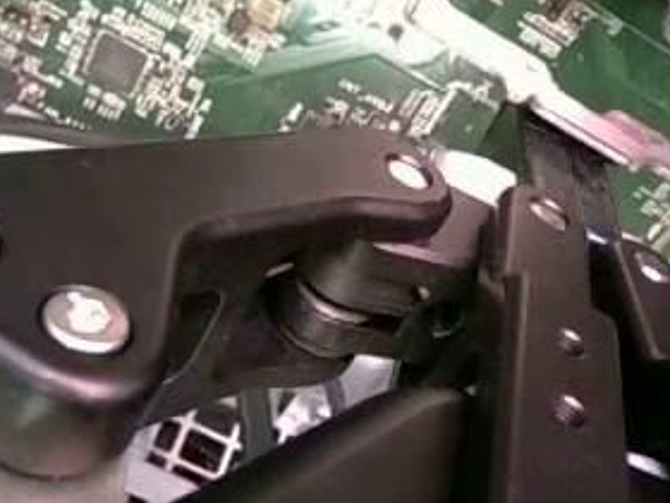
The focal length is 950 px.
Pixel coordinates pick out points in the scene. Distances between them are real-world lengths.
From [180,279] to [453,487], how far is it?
0.029 metres

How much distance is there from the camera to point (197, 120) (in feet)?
0.728

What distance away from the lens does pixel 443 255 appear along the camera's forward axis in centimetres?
11.6

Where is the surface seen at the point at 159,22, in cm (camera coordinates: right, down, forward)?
(-3.7, -4.9, 21.0)

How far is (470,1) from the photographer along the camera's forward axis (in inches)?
7.68

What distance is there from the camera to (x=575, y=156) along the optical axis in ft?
0.491

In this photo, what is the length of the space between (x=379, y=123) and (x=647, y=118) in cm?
6.0

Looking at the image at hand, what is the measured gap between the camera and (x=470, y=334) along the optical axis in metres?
0.103

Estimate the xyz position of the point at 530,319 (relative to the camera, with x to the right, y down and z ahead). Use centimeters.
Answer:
(1.9, 0.7, 9.3)

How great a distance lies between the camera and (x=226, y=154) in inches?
4.02

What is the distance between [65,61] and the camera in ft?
0.718

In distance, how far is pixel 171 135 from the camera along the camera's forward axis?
22.5cm

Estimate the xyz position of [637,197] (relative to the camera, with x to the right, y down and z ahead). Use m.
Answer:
(0.070, -0.012, 0.213)

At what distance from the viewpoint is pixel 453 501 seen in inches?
2.98

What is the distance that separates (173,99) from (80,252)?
0.476 ft
